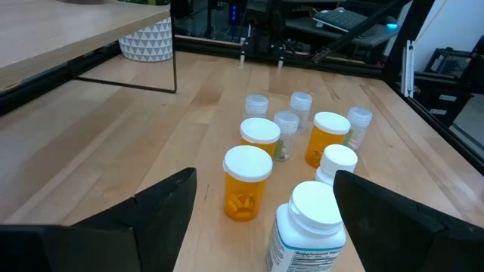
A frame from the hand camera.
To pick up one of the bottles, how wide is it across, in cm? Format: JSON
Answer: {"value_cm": 4.0}
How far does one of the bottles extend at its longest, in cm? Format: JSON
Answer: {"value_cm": 8.0}
